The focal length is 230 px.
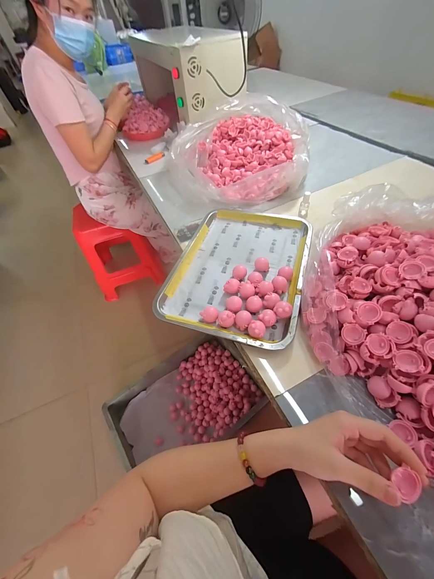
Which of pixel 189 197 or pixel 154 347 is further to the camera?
pixel 154 347

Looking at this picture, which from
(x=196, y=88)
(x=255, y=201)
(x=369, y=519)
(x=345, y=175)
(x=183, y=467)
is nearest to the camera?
(x=369, y=519)

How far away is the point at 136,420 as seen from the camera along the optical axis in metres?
0.989

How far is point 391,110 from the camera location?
36.80 inches

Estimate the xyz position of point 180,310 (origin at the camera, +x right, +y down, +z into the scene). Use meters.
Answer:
(-0.071, 0.041, 0.448)

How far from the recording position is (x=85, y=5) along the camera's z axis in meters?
0.719

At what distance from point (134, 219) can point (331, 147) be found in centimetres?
87.4

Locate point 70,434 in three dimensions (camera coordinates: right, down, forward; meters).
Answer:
(-0.638, 0.628, 1.011)

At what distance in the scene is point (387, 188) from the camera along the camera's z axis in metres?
0.483

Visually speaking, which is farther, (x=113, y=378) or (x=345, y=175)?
(x=113, y=378)

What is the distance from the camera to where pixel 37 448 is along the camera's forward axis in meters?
0.987

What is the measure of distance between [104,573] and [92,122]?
1.148 meters

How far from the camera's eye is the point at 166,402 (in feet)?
3.415

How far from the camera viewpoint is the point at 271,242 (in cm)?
54.0

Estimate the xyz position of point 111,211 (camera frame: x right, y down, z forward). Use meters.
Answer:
(-0.479, -0.355, 1.053)

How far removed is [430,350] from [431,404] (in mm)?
64

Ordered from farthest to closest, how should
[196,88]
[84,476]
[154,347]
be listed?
[154,347]
[84,476]
[196,88]

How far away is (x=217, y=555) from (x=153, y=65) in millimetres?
1694

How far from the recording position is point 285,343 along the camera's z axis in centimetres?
37.7

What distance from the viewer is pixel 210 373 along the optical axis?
1.054 metres

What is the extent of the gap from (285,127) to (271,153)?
16.1cm

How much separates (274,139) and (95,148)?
0.655 m

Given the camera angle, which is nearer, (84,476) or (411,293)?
(411,293)
